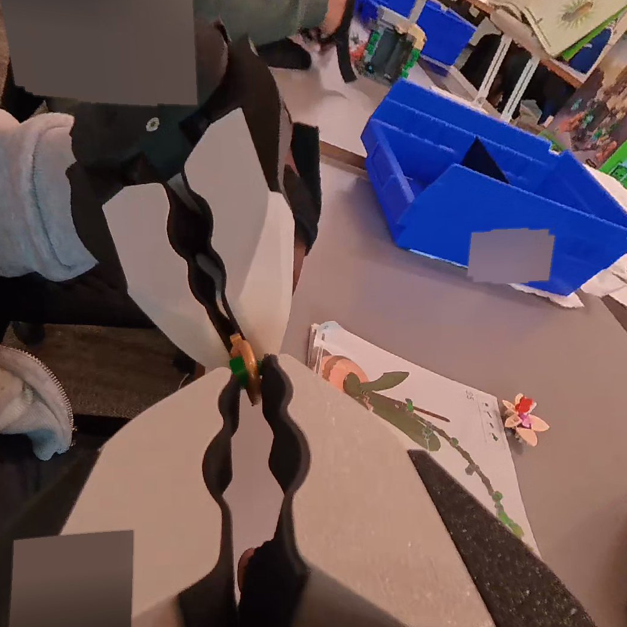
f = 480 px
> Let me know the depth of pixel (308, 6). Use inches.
I'd estimate 33.9in.
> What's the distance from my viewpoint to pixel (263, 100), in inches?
Estimated at 7.1in.
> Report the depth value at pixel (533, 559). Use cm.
Looks like 7.1cm.
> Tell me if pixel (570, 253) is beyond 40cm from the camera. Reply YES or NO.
YES.
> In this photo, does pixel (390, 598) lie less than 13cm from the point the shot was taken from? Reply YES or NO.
YES.
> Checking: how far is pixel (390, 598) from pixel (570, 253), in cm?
Around 63.6cm.
